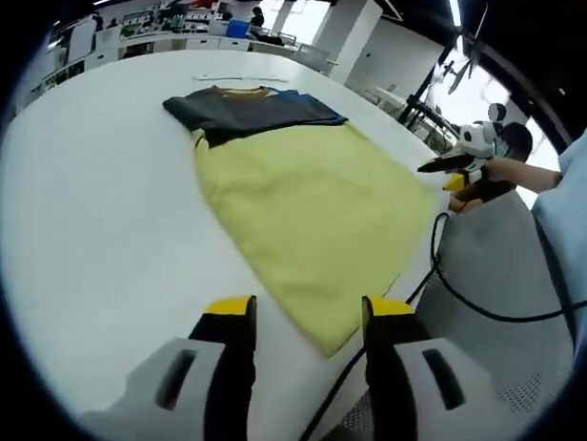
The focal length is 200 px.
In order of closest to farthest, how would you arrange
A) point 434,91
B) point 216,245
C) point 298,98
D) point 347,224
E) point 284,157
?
point 216,245, point 347,224, point 284,157, point 298,98, point 434,91

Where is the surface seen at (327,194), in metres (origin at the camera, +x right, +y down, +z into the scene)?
(0.038, -0.029, 0.222)

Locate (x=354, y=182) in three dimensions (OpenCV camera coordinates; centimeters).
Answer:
(8.1, -5.0, 25.7)

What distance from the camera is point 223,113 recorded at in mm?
249

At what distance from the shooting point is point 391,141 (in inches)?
17.42

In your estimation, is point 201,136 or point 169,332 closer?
point 169,332

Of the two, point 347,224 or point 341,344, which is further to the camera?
point 347,224

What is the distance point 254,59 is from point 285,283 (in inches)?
34.58

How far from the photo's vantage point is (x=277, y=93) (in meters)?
0.37

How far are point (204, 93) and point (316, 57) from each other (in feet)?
9.31

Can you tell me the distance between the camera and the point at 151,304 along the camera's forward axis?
0.339 ft

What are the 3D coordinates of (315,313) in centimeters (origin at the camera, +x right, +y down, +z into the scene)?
(1.5, 6.8, 13.5)

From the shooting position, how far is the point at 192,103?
0.24 metres

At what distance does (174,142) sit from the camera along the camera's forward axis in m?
0.20

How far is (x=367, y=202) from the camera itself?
23.9 cm

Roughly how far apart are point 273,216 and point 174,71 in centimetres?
53.6

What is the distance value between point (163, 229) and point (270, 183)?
11.4 cm

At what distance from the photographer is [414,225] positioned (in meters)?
0.25

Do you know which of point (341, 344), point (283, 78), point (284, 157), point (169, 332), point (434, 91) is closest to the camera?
point (169, 332)

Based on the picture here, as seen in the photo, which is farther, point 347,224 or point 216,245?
point 347,224

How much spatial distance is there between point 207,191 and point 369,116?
55.1 cm

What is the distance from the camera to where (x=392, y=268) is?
0.18 meters

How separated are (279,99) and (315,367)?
1.361 ft
